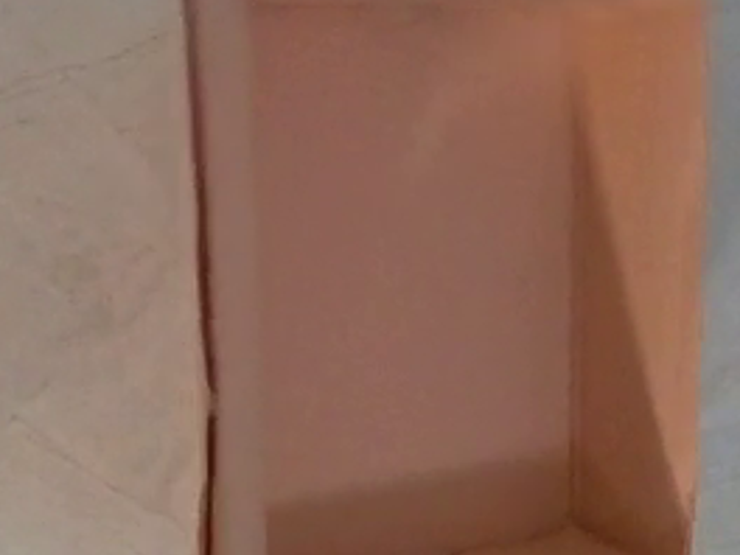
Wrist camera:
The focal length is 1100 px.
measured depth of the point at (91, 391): 243 millimetres
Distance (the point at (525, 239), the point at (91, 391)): 117 millimetres
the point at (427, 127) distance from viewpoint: 269 millimetres
